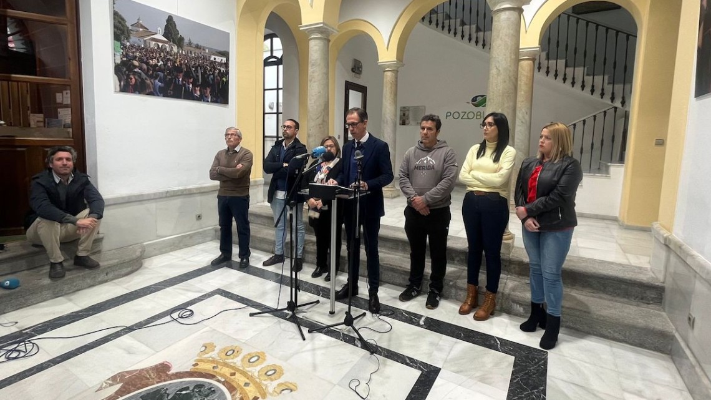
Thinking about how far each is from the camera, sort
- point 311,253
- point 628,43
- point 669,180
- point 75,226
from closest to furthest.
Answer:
point 669,180
point 75,226
point 311,253
point 628,43

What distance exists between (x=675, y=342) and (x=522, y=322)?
954 millimetres

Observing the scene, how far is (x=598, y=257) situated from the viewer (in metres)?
3.81

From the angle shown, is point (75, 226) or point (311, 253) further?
point (311, 253)

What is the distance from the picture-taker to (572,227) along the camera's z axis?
256 centimetres

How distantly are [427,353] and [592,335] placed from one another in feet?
4.43

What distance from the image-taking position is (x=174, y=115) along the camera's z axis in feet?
15.9

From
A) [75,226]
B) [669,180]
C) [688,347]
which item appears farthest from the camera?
[75,226]

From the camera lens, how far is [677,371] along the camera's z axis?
2465 mm

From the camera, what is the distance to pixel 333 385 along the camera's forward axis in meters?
2.25

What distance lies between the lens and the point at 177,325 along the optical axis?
116 inches

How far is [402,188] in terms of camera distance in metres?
3.25

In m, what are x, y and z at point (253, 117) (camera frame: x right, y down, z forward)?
(-1.59, -1.29, 5.94)

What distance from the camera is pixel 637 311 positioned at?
2.96 meters

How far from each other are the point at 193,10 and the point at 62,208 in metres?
2.96

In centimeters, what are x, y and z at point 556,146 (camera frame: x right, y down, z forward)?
(135, -36, 257)

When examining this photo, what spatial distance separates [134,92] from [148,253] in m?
1.91

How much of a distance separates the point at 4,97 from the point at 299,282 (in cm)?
342

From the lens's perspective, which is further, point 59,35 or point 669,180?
point 59,35

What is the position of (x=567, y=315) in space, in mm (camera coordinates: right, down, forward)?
(1663, 906, 2986)

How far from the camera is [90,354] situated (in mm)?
2549

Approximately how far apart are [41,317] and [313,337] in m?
2.23
